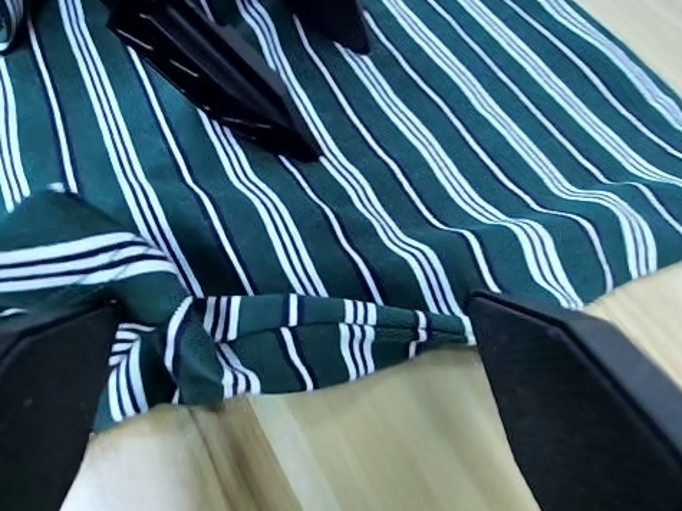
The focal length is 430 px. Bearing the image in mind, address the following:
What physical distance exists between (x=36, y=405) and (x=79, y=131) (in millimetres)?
126

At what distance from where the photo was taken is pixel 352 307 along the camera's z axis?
13.3cm

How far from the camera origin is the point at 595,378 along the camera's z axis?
0.06 m

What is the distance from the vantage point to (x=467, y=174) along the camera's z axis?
0.17 m

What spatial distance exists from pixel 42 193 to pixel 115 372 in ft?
0.18

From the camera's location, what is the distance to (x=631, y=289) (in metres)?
0.15

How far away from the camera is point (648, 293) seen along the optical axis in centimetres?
15.4

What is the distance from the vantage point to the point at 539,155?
17.6 centimetres

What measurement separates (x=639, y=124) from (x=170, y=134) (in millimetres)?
188

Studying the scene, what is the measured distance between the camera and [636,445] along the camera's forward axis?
0.187ft

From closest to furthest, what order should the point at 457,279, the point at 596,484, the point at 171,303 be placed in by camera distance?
the point at 596,484 → the point at 171,303 → the point at 457,279

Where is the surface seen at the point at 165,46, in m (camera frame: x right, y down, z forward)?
(-0.062, -0.074, 0.152)

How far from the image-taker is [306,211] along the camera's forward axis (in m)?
0.15

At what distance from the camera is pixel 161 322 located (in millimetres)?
113

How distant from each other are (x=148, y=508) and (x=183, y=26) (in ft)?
0.50

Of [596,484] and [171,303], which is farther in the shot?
[171,303]

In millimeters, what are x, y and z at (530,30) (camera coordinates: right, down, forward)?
(87, -104, 208)

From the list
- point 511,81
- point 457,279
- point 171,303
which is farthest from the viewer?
point 511,81

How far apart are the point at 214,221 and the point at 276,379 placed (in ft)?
0.18

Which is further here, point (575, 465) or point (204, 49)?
point (204, 49)

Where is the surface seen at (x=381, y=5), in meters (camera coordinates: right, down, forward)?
(0.019, -0.119, 0.209)

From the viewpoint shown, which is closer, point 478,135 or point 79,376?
point 79,376
